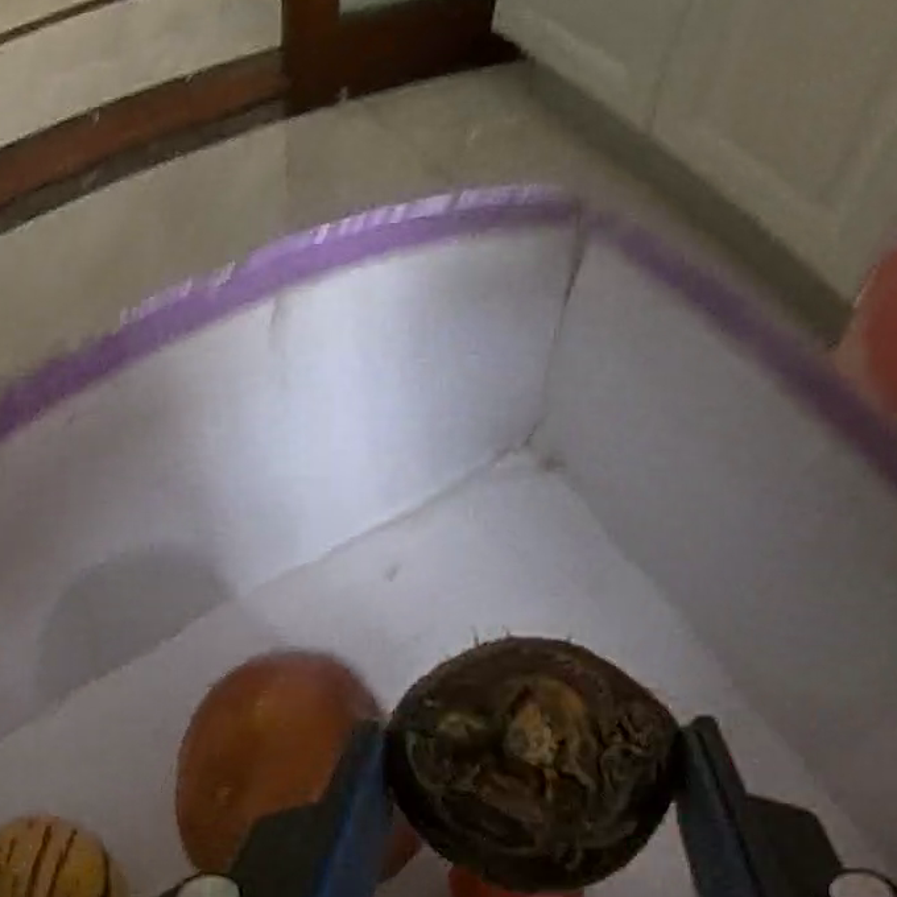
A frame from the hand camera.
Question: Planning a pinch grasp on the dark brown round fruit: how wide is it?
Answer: About 1.6 inches.

